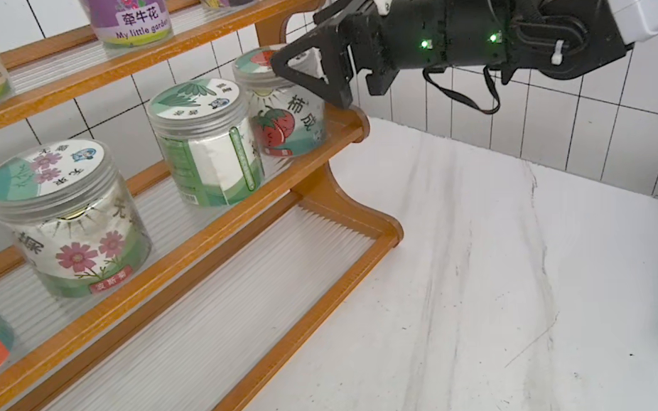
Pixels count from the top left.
Determine the distance from pixel x=590, y=193 to the seed jar near x=285, y=124. Give it in cm. Leave out the unit.
Answer: 44.9
dist pixel x=35, y=109 to pixel x=288, y=393? Give it in cm. Leave out the unit.
Answer: 29.8
Is the gap between the camera and the seed jar near x=285, y=124 smaller than 21 centimeters? Write 1 for yes and 0 for no.
Answer: 0
